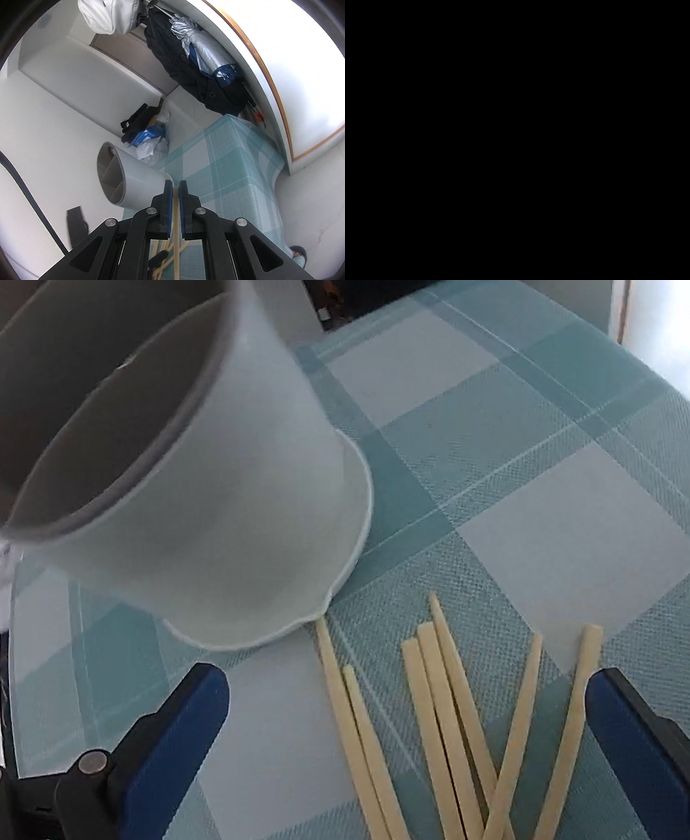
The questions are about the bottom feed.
camera to the teal checked tablecloth at x=544, y=467 distance pls
Use centimetres. Just the number.

17.2

camera to the grey divided utensil holder at x=139, y=426 distance pls
Use centimetres. Just the number.

11.3

camera to pixel x=274, y=643 distance pls
Use centimetres. Just the number.

18.2

camera to pixel x=606, y=646 distance pls
Use centimetres. Just the number.

13.3

camera to pixel x=624, y=308 distance pls
Use centimetres. Just the number.

26.6

camera to pixel x=414, y=812 distance pls
Use centimetres. Just the number.

13.2

What's the camera depth reading for pixel x=382, y=535? Use centimetres. Just the number.

18.6

